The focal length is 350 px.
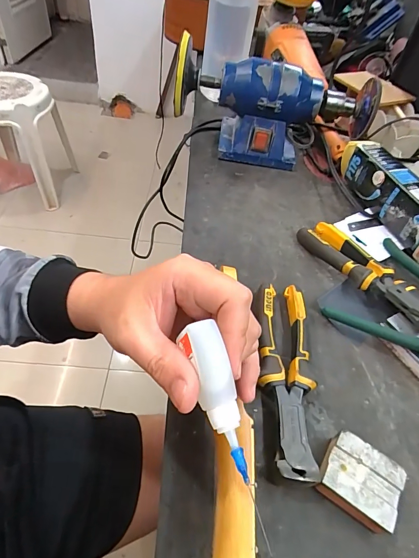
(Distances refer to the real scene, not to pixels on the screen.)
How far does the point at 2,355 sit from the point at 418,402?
45.44 inches

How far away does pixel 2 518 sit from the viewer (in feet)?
1.221

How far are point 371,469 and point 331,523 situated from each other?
0.054 meters

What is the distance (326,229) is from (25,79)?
1.552m

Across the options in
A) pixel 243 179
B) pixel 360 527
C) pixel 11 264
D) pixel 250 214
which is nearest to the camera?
pixel 360 527

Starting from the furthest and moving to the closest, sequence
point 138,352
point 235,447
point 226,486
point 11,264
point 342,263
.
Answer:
point 342,263 > point 11,264 > point 226,486 > point 138,352 > point 235,447

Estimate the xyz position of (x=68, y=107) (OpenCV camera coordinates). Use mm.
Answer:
(-942, -1147, 2320)

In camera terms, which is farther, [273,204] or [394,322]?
[273,204]

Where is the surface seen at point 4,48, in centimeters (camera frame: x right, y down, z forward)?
(-132.5, -148.8, 223.6)

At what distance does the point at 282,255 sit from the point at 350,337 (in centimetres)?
14.2

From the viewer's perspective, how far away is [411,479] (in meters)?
0.311

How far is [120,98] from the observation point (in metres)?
2.313

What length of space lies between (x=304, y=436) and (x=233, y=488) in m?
0.099

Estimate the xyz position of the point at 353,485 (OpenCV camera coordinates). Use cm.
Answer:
(11.6, 16.7, 28.0)

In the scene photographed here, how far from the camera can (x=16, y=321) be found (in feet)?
1.053

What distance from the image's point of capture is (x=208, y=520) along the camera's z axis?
277 mm

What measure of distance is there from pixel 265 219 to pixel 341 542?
0.386 metres

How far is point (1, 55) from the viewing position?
87.83 inches

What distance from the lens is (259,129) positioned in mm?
572

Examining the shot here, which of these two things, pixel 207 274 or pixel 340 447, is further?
pixel 340 447

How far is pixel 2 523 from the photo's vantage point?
372 mm

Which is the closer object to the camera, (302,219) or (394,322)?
(394,322)

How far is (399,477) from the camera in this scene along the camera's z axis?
0.287m
